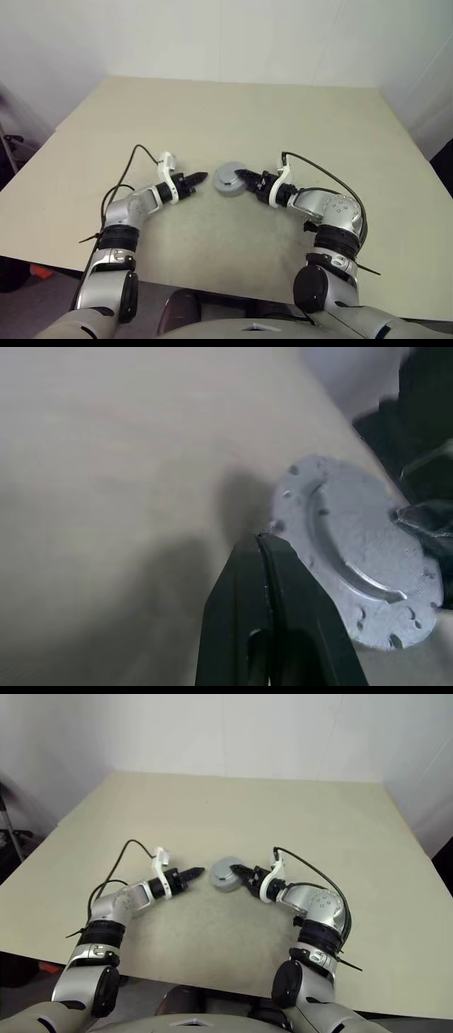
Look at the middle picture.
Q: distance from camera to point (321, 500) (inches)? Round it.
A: It's about 5 inches away.
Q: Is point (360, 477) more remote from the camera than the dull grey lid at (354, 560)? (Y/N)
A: Y
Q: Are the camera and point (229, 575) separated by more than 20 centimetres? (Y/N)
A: N
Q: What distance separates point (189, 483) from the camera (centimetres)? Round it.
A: 15 centimetres, roughly.
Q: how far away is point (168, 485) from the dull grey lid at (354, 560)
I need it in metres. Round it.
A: 0.09 metres or so.
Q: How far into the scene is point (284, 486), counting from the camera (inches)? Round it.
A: Around 5 inches.
